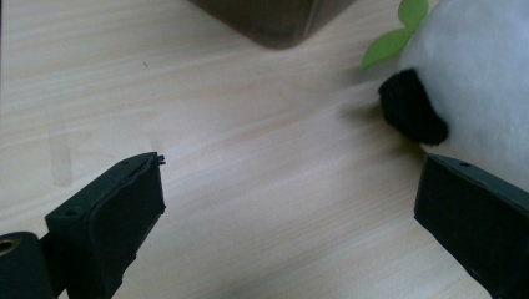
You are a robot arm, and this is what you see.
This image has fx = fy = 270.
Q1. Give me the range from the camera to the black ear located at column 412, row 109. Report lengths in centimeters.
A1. ~12.8 centimeters

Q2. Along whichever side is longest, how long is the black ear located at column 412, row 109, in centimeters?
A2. ~3.7 centimeters

